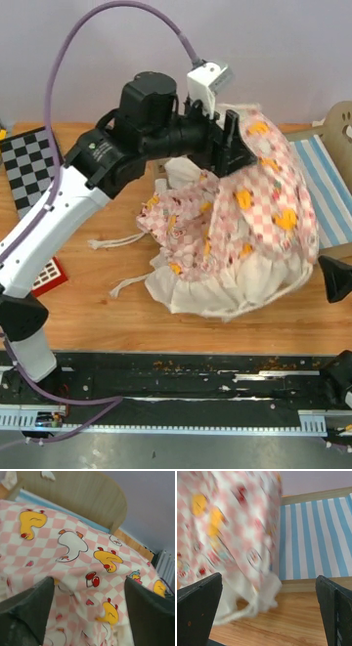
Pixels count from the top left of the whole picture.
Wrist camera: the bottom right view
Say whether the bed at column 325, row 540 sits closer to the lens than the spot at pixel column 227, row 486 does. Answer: no
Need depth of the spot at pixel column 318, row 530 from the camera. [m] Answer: About 0.488 m from the camera.
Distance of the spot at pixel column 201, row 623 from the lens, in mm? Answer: It's roughly 108 mm from the lens.
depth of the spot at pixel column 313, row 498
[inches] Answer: 22.1 in.
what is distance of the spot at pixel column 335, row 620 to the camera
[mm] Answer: About 95 mm from the camera.
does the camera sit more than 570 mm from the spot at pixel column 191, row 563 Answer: no
